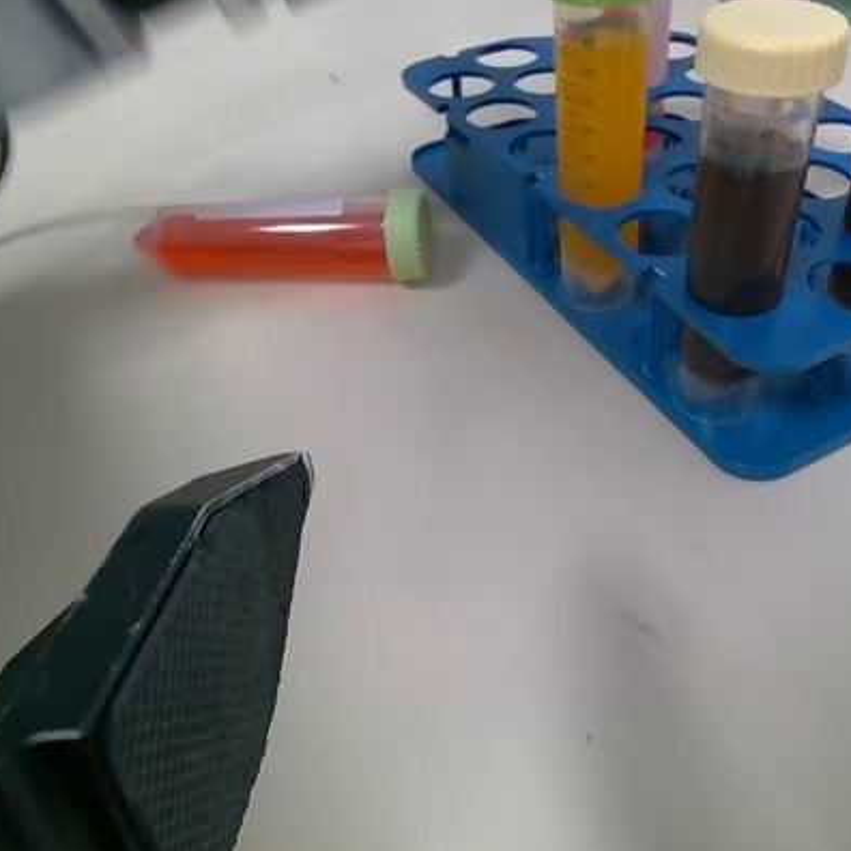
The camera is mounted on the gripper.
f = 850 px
Q: How wide do my fingers need to spread to hold the orange-filled tube at pixel [312, 237]?
A: 2.9cm
Q: Depth to the orange-filled tube at pixel [312, 237], please.
A: 32.2cm
Q: From end to end, how long is the orange-filled tube at pixel [312, 237]?
A: 11.2cm
